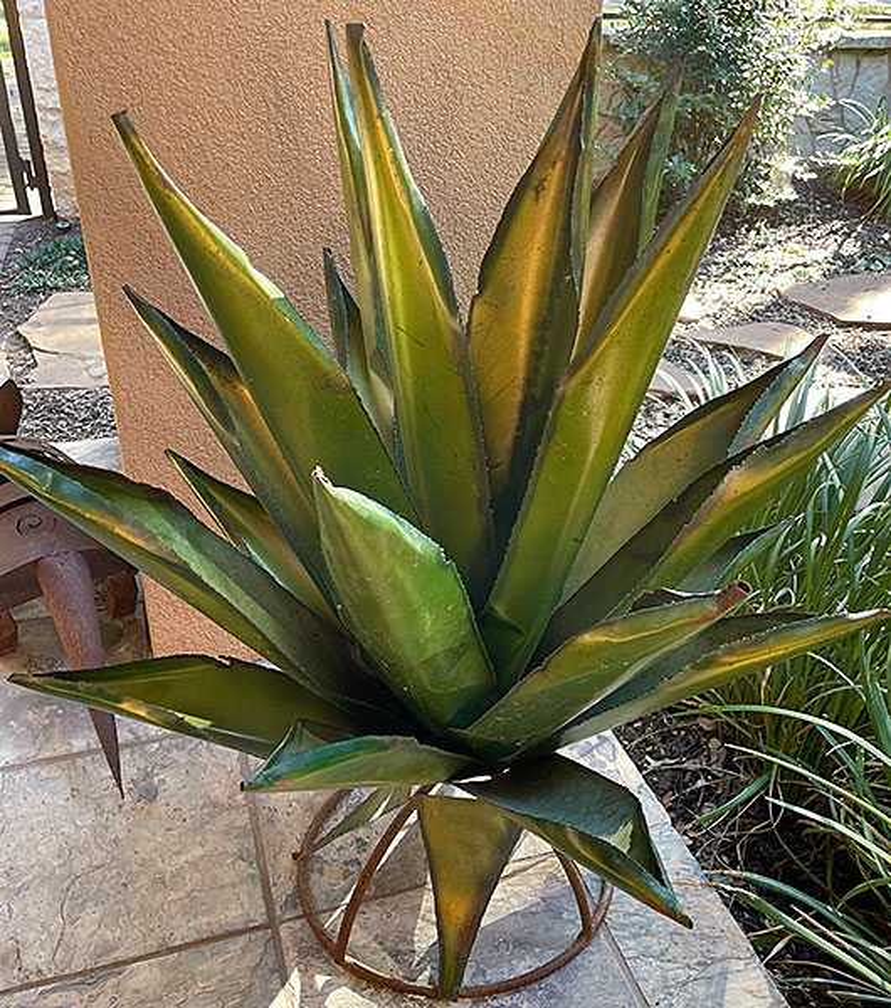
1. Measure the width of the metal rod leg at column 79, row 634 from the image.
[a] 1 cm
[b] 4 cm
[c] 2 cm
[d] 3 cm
[b] 4 cm
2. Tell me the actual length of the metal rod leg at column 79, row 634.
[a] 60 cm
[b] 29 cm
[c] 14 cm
[b] 29 cm
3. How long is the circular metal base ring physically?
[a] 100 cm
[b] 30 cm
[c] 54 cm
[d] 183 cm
[b] 30 cm
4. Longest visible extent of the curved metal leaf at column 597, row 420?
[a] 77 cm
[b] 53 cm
[b] 53 cm
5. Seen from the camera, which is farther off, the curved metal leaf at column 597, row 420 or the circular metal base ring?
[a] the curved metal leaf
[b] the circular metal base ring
[b] the circular metal base ring
